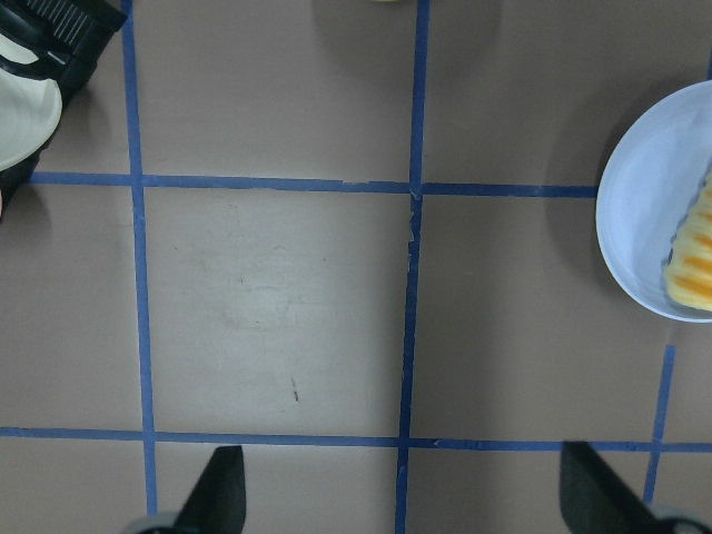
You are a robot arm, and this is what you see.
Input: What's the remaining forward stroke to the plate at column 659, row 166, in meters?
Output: 0.295 m in the pointing direction.
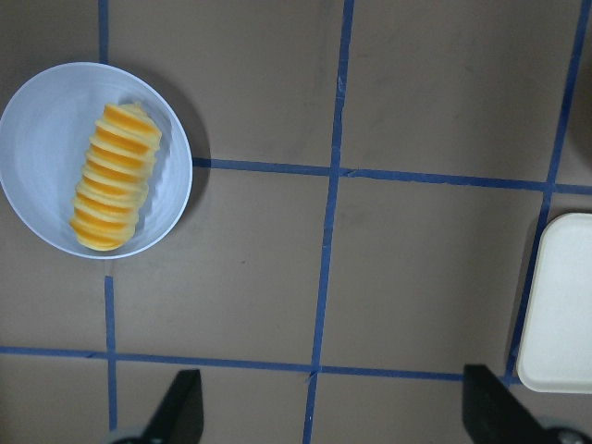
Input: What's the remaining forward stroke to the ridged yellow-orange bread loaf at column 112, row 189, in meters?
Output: 0.272 m in the pointing direction.
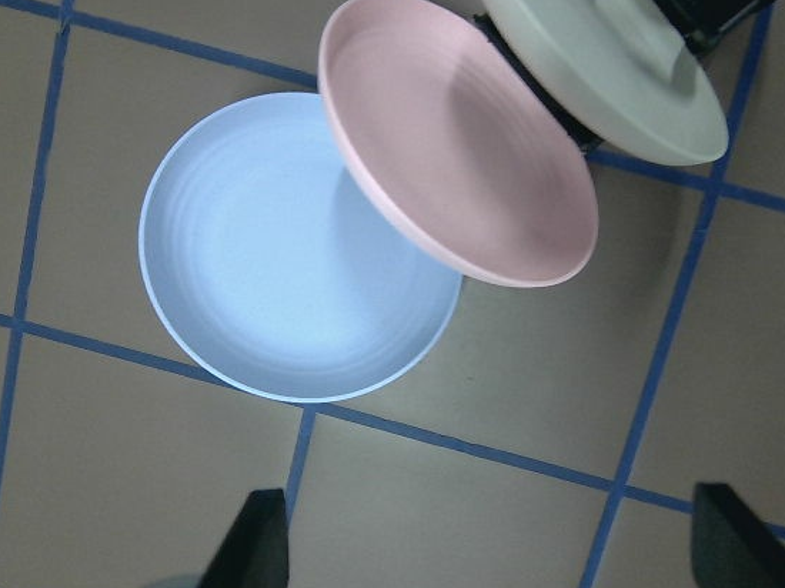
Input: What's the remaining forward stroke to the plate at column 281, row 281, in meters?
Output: 0.293 m in the pointing direction.
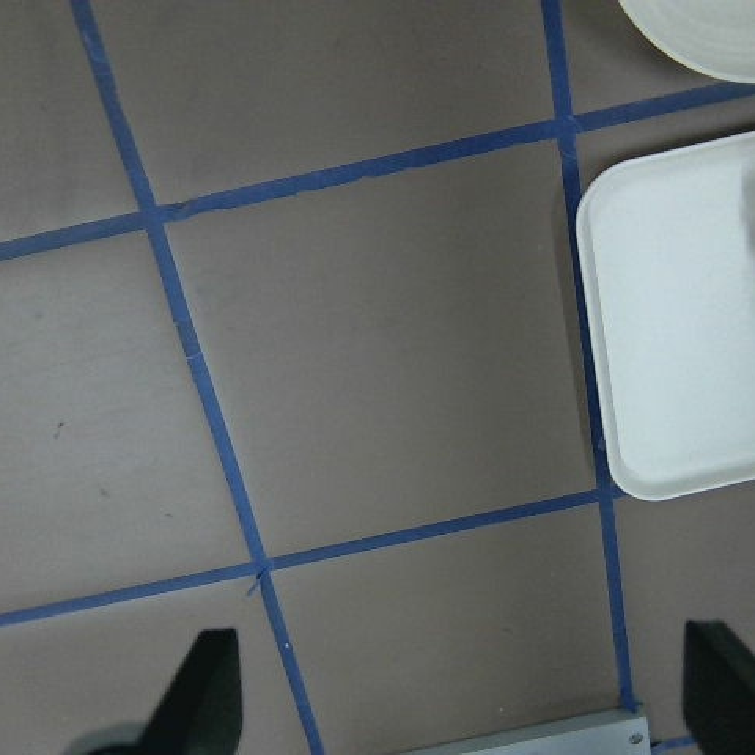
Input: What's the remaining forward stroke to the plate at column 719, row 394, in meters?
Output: 0.315 m in the pointing direction.
